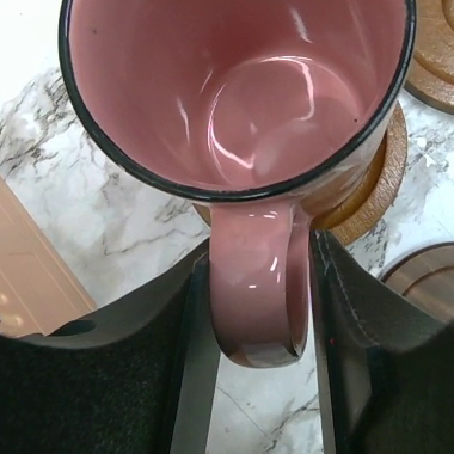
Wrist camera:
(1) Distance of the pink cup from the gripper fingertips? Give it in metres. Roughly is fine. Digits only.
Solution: 0.07
